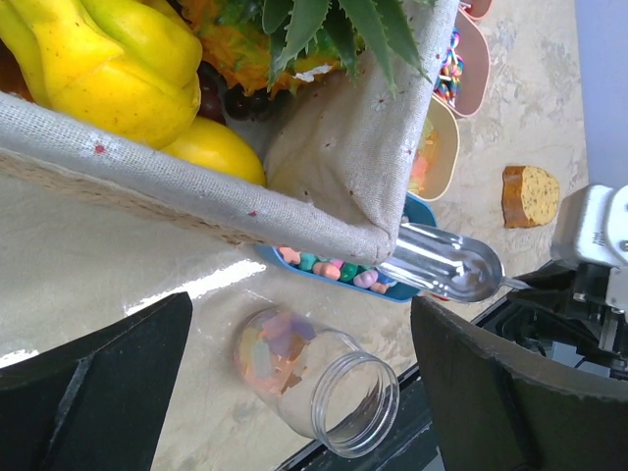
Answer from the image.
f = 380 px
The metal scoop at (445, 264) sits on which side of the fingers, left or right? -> right
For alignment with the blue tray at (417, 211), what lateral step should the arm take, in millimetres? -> right 109 mm
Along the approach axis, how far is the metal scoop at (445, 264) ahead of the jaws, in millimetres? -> 123 mm
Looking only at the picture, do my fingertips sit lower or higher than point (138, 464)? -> higher
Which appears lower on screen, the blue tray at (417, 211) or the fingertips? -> the fingertips
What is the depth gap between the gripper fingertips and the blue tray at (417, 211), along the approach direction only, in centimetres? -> 20 cm
